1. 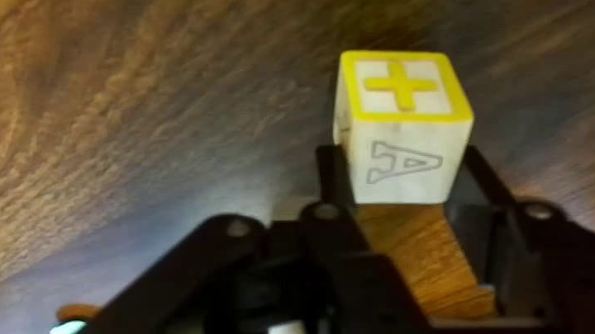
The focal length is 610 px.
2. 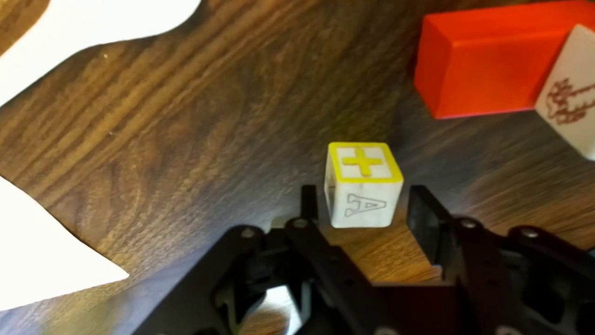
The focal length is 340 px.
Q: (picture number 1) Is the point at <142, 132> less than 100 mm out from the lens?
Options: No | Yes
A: No
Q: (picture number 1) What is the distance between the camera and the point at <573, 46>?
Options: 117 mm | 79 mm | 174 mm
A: 174 mm
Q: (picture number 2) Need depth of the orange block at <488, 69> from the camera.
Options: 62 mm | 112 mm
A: 112 mm
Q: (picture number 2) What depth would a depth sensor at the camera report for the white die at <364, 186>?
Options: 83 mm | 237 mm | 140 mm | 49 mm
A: 140 mm
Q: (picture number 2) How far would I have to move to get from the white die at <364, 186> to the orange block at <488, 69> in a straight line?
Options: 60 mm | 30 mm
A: 60 mm
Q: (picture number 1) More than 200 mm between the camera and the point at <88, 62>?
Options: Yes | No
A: No
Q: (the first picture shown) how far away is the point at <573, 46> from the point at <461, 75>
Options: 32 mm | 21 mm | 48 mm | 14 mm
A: 32 mm
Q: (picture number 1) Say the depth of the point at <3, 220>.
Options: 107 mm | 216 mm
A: 216 mm
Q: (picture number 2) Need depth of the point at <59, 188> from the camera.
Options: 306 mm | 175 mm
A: 175 mm
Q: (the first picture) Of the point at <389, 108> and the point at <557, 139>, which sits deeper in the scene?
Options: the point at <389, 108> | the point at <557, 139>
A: the point at <557, 139>
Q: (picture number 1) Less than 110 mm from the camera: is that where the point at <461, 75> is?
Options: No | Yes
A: No
